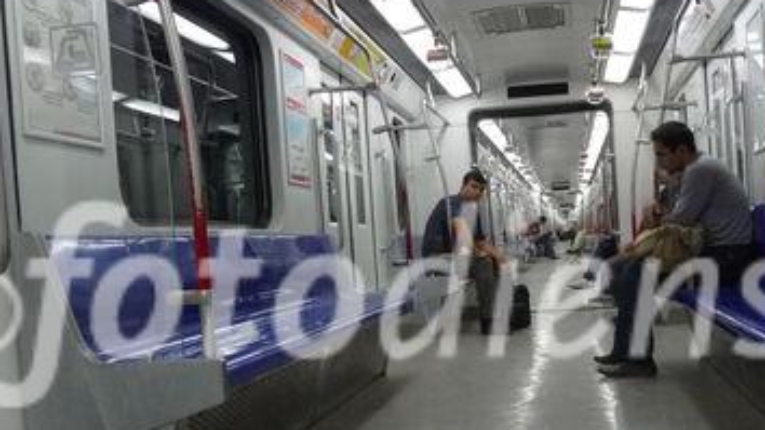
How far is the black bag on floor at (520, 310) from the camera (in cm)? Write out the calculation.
Opposite edges: (520, 283), (520, 330)
Real size ≈ 38.7 cm
Apparent size = 330 - 283 = 47 px
Focal length ≈ 790 px
Depth = focal length · real size / apparent size = 790 · 38.7 / 47 = 650.5 cm
